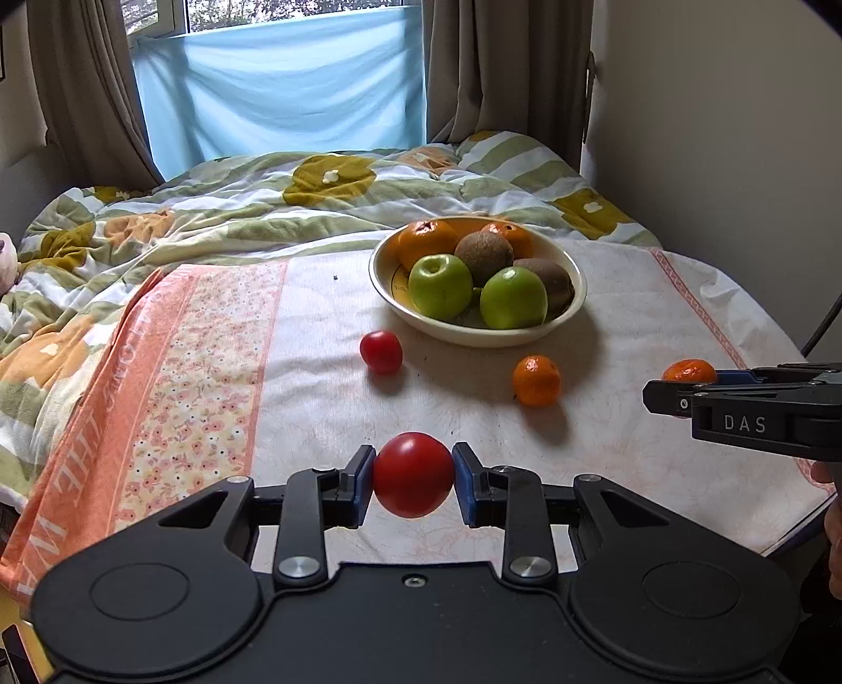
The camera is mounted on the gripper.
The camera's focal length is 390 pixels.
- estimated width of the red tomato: 2.9 centimeters
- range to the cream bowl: 32.1 centimeters
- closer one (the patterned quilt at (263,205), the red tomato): the red tomato
